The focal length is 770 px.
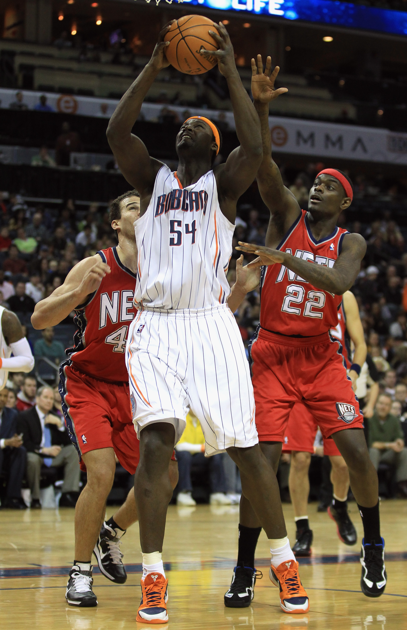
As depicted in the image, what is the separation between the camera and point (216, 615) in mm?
3609

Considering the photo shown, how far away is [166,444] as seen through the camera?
3.52 meters

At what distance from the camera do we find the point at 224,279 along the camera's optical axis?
3.82 meters

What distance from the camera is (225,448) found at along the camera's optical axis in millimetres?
3562

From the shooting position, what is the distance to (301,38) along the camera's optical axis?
28.1m

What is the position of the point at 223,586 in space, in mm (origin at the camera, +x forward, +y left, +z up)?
(4449, -118, -1562)

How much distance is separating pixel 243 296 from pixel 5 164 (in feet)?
47.2

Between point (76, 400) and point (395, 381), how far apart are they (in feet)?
31.3

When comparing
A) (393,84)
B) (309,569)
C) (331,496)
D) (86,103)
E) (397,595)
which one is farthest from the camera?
(393,84)

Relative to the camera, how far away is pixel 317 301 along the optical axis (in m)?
4.43

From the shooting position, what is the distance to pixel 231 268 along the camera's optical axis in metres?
16.2

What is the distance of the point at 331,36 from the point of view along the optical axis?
27.7 metres

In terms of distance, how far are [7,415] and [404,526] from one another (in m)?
4.66

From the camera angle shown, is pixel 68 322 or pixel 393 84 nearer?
pixel 68 322

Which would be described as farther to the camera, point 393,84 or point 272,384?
point 393,84

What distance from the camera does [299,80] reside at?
26.4m

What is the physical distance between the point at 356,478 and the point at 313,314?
944 mm

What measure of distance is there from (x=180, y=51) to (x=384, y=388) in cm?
908

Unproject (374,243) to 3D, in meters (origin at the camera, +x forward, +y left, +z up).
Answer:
(20.06, -4.45, 1.85)

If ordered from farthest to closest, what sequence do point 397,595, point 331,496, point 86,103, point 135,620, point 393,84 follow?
point 393,84
point 86,103
point 331,496
point 397,595
point 135,620

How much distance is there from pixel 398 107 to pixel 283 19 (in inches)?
206

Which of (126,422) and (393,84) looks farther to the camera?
(393,84)

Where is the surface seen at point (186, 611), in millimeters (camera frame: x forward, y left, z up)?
(3705, 84, -1418)
